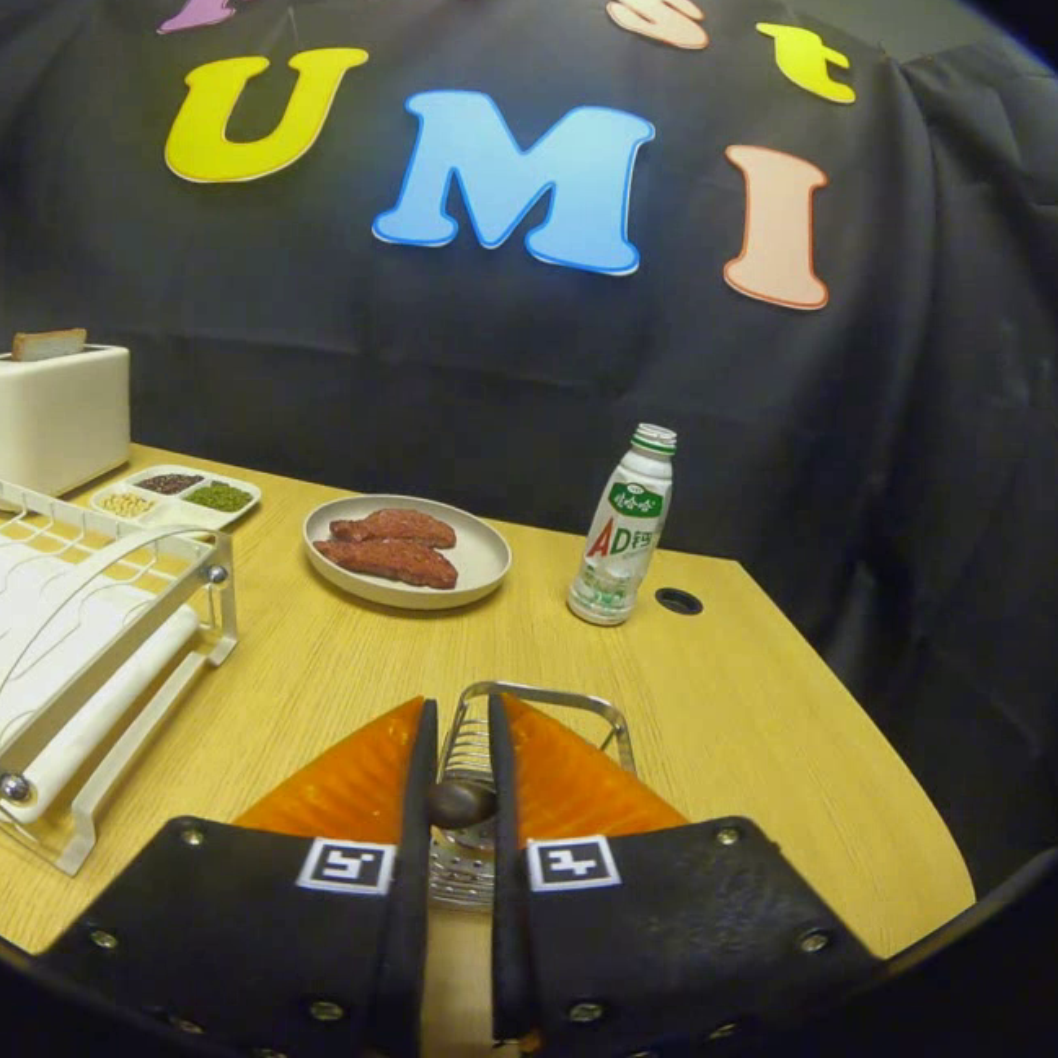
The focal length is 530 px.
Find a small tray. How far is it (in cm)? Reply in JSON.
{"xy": [175, 509], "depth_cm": 49.4}
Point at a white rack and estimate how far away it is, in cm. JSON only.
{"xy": [31, 631], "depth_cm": 25.1}
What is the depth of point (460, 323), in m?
0.653
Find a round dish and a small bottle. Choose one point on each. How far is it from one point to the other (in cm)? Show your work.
Round dish: pixel (480, 555), depth ~ 53.4 cm
Small bottle: pixel (639, 484), depth ~ 42.2 cm
Offset in the image plane ~ 15.1 cm
Depth offset = 53.4 - 42.2 = 11.2 cm
Total distance = sqrt(offset in the image plane**2 + depth offset**2) = sqrt(15.1**2 + 11.2**2) = 18.8 cm
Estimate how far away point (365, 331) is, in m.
0.661
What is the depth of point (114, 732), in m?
0.221
